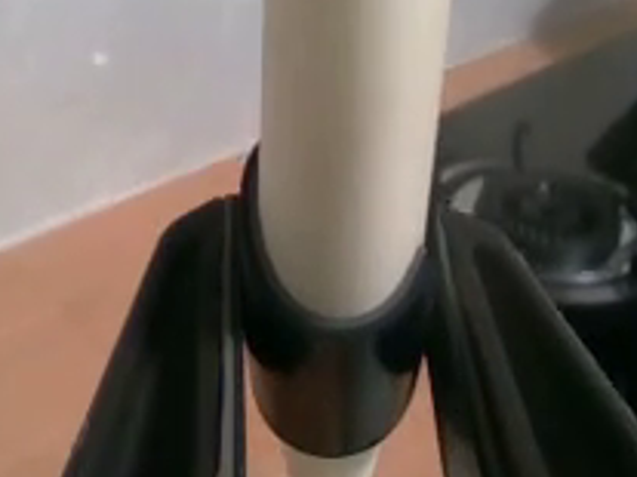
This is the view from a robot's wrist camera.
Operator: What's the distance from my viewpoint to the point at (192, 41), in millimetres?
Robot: Approx. 767 mm
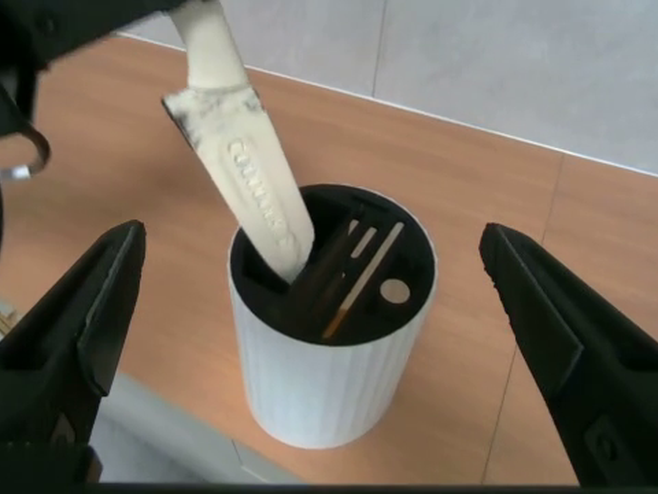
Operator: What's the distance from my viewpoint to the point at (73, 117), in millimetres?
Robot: Approx. 750 mm
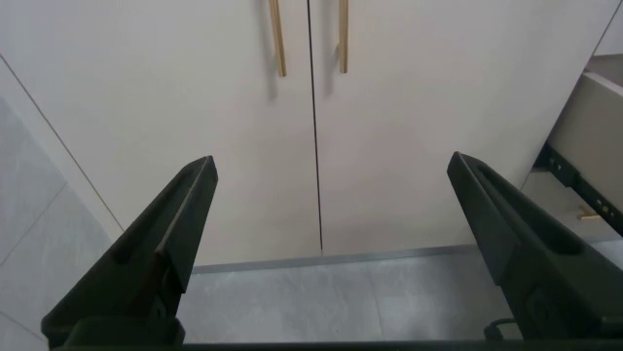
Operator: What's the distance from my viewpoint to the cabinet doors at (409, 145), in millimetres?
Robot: Approx. 502 mm
